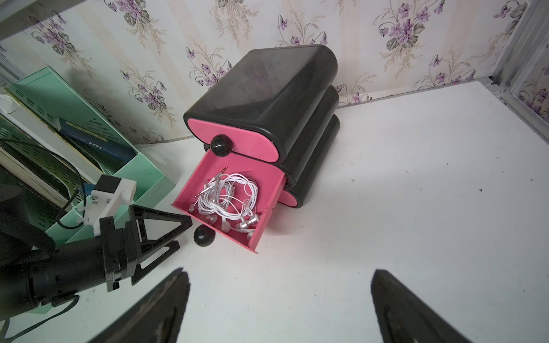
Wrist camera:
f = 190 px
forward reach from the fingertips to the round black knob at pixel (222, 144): 0.194 meters
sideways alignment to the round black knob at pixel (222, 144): left: 0.078 meters
